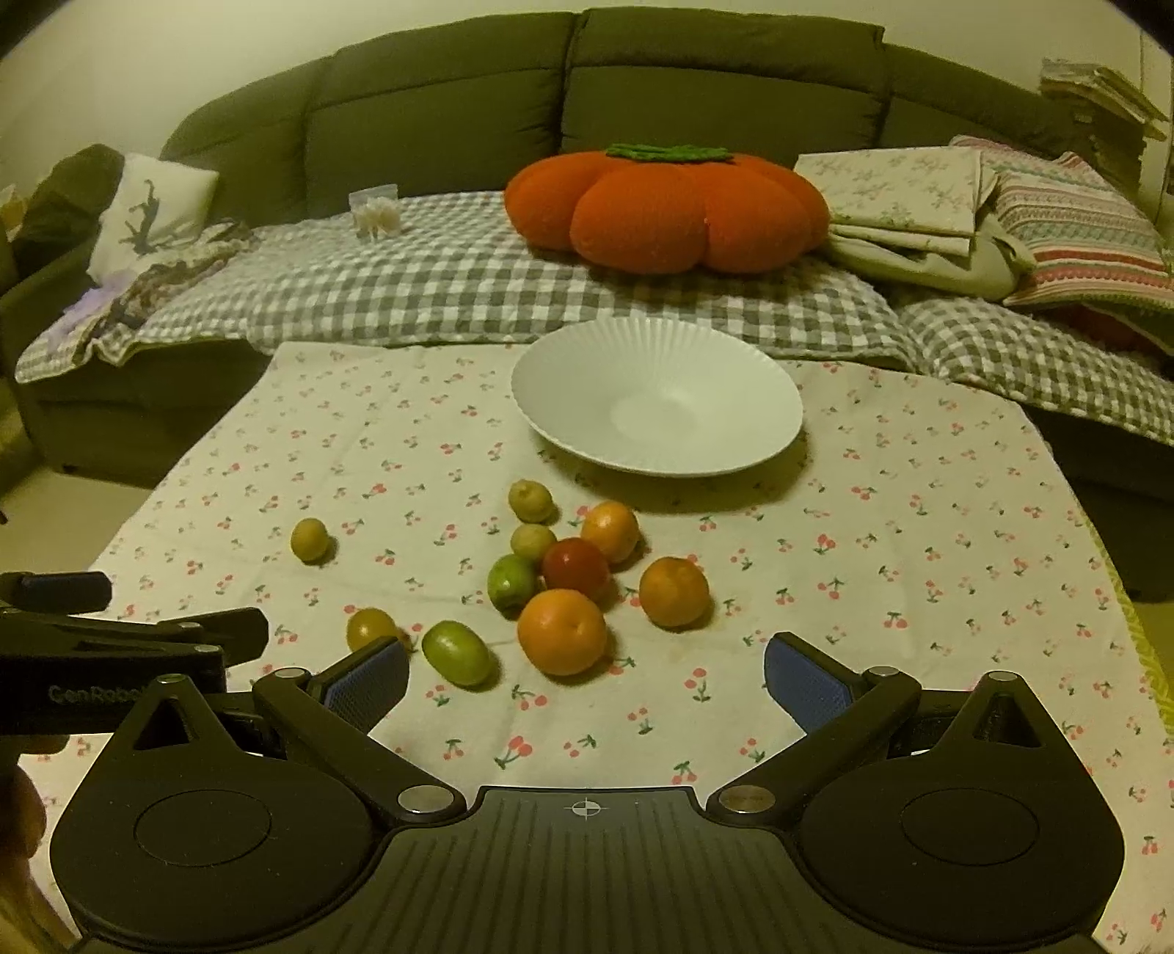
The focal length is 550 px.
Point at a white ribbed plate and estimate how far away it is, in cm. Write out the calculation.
Pixel: (646, 395)
Edge pixels: (512, 387), (801, 406)
Size in the image = sqrt((801 - 512)**2 + (406 - 387)**2) = 290 px
Actual size ~ 20.3 cm
Depth = focal length * actual size / size in the image = 550 * 20.3 / 290 = 38.5 cm
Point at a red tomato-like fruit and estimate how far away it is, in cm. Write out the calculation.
Pixel: (572, 564)
Edge pixels: (543, 558), (610, 574)
Size in the image = sqrt((610 - 543)**2 + (574 - 558)**2) = 69 px
Actual size ~ 3.5 cm
Depth = focal length * actual size / size in the image = 550 * 3.5 / 69 = 27.9 cm
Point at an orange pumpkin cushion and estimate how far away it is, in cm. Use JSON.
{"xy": [719, 210], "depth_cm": 43.4}
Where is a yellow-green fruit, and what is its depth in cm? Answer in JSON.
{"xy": [307, 541], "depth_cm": 30.6}
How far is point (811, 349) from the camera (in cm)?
45.1
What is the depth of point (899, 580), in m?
0.28
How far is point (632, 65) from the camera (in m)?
0.74
